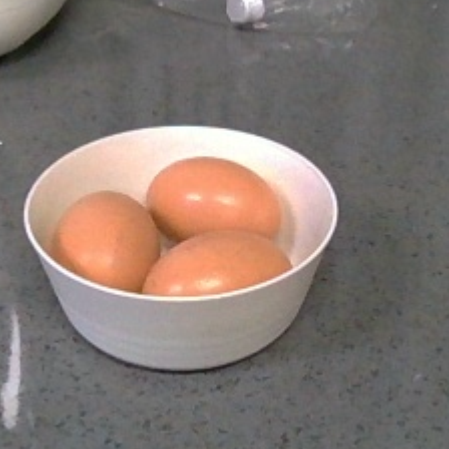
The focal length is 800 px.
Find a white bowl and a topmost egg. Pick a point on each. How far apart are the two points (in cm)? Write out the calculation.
White bowl: pixel (223, 329), depth ≈ 27.4 cm
Topmost egg: pixel (199, 195), depth ≈ 32.8 cm
Offset in the image plane ≈ 4.5 cm
Depth offset = 32.8 − 27.4 = 5.4 cm
Straight-line distance = √(offset in the image plane² + depth offset²) = √(4.5² + 5.4²) = 7.0 cm
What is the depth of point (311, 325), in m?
0.31
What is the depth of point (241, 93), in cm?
50.3
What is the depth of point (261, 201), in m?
0.33
